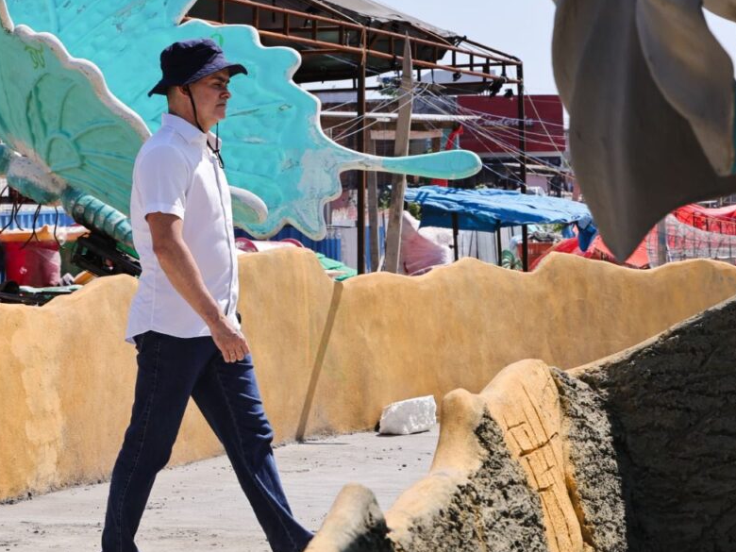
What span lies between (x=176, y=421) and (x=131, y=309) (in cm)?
40

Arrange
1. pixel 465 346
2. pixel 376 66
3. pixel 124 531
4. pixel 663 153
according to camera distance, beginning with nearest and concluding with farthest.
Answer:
1. pixel 663 153
2. pixel 124 531
3. pixel 465 346
4. pixel 376 66

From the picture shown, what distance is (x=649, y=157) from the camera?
6.89 feet

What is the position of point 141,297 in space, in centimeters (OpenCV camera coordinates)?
(-76, 7, 497)

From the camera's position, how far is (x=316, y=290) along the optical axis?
986cm

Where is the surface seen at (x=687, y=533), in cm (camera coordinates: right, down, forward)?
(92, 75, 438)

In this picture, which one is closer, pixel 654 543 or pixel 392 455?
pixel 654 543

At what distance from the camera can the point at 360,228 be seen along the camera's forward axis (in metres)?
16.1

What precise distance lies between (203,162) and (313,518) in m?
2.19

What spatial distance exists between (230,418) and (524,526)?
5.79 feet

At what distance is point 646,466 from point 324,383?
569 cm

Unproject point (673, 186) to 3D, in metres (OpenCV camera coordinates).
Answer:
(0.43, -0.13, 2.11)

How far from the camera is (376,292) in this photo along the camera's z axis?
34.5 ft

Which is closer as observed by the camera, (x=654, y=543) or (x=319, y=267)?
(x=654, y=543)

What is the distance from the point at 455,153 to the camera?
38.9ft

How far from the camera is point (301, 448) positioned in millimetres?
9360

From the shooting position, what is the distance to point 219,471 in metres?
8.16

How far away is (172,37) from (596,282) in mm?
4125

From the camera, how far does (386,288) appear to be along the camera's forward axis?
10.6 metres

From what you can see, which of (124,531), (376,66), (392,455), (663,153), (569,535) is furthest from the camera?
(376,66)

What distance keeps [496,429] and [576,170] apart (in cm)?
130

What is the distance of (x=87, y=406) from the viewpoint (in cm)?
770
